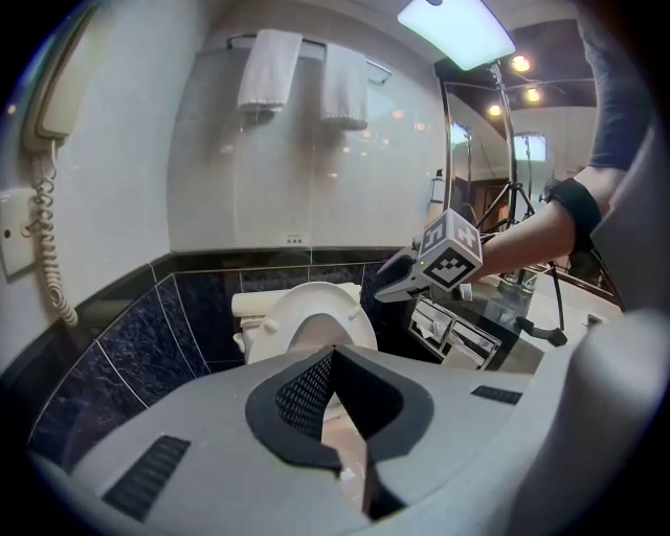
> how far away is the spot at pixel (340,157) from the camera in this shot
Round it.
48 cm
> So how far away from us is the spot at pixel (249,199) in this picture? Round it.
42 cm
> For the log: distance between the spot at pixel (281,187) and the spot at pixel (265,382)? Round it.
50 cm
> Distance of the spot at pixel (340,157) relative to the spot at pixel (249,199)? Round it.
33 cm
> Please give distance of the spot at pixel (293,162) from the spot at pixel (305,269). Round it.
35 cm
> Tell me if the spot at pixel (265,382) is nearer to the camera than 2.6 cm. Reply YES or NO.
NO
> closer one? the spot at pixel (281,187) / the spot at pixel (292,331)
the spot at pixel (292,331)
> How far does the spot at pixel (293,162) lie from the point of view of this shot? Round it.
43 cm
